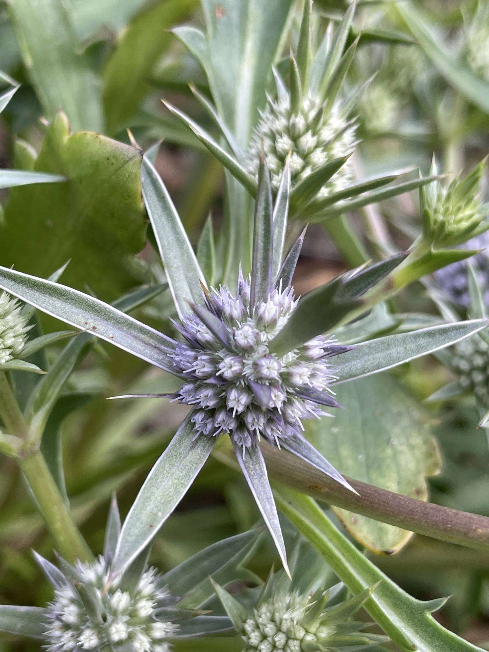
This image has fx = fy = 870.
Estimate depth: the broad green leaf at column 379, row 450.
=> ~9.7 centimeters.
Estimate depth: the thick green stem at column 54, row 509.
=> ~8.2 centimeters.
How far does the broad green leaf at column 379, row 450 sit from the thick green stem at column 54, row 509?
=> ~3.7 centimeters.
